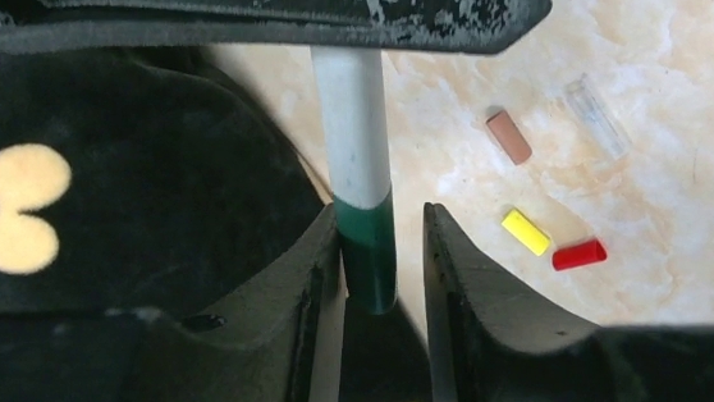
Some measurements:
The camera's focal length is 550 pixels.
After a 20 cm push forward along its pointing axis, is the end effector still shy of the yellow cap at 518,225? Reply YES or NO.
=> NO
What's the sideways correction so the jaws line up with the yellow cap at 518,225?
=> 8 cm to the right
